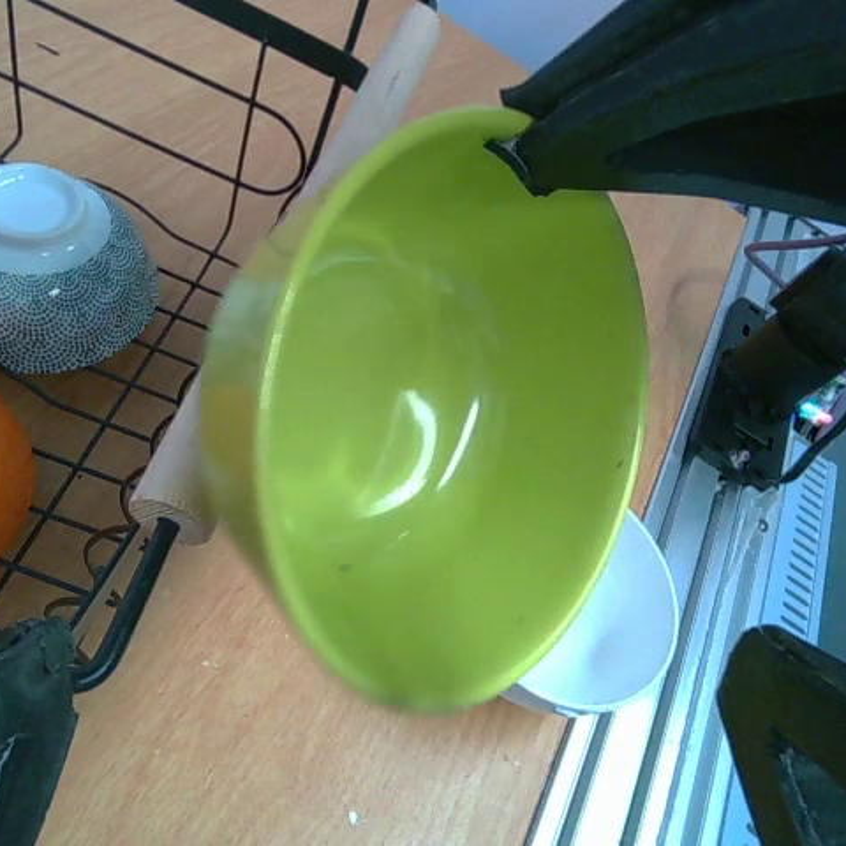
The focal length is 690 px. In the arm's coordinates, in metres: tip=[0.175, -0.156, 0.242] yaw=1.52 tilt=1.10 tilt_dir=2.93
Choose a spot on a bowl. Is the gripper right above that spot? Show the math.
Bowl: at (434, 390)
Spot straight below the gripper: (358, 696)
Offset right in the picture ~ 0.021 m
Offset up in the picture ~ 0.081 m
Picture right, in the arm's axes = (cos(yaw), sin(yaw)) = (cos(1.52), sin(1.52)) = (0.051, 0.999)
Picture up, in the arm's axes = (-sin(yaw), cos(yaw)) = (-0.999, 0.051)
Move = offset right * picture right + offset up * picture up = 0.021 * (0.051, 0.999) + 0.081 * (-0.999, 0.051) = (-0.080, 0.025) m
New position = tip + move = (0.175, -0.156) + (-0.080, 0.025) = (0.095, -0.131) m
Distance to move = sqrt((-0.080)**2 + 0.025**2) = 0.084 m
Lined up (within 0.02 m)? 0.084 >= 0.02, so no
